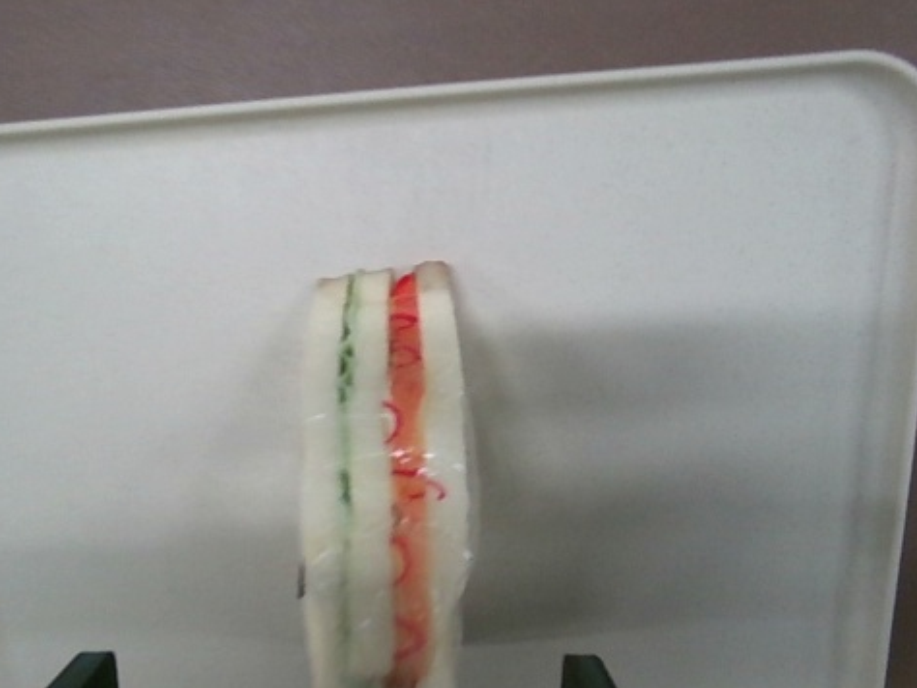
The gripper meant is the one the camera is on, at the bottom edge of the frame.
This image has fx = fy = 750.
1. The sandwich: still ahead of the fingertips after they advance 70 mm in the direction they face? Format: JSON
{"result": false}
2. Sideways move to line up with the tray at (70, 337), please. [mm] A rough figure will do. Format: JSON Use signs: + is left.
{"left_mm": 110}
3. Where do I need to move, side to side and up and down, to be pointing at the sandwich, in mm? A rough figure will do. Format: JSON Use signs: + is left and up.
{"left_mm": -7, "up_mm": 26}
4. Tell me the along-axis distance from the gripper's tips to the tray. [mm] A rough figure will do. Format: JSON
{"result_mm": 127}
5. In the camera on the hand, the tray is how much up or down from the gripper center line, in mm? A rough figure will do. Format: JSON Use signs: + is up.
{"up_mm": 64}
